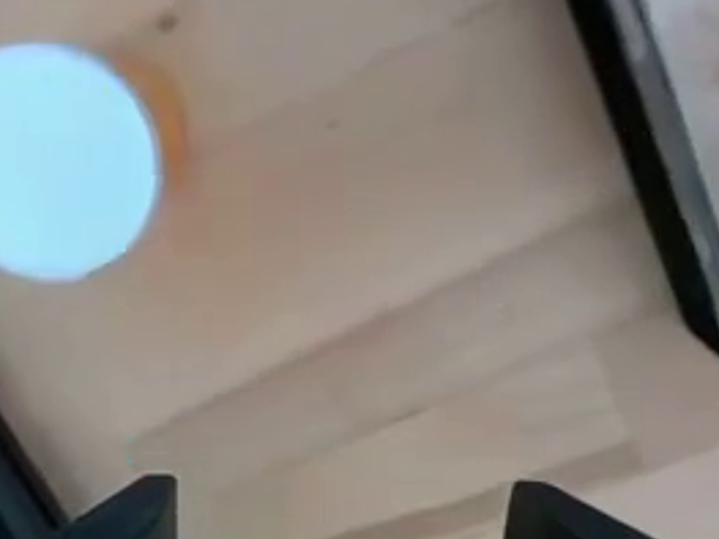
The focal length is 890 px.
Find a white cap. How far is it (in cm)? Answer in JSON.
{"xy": [47, 165], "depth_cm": 17.1}
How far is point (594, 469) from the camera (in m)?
0.264
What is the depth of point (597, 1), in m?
0.218
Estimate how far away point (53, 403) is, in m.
0.263
